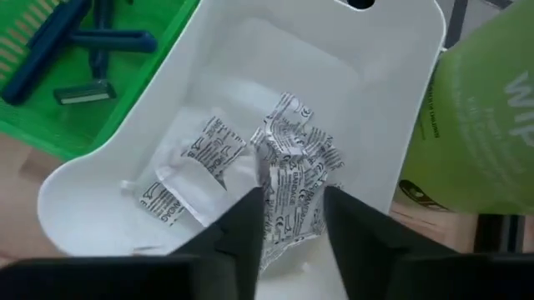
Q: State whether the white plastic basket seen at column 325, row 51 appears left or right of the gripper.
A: right
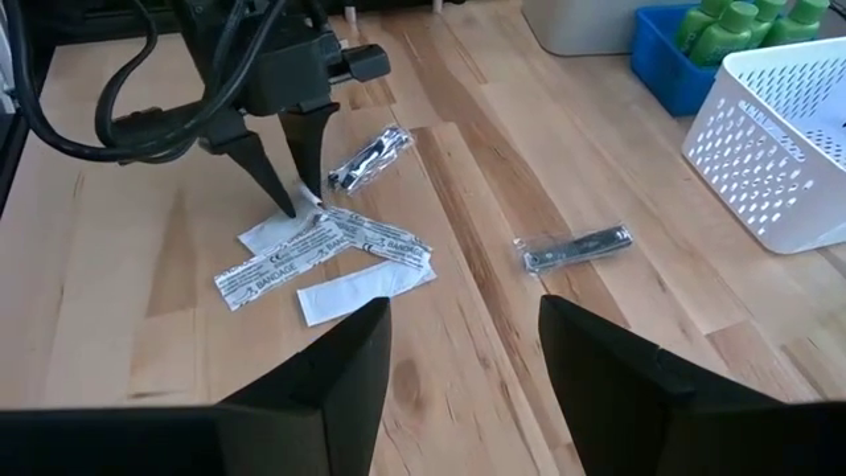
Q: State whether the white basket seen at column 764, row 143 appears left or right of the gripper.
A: right
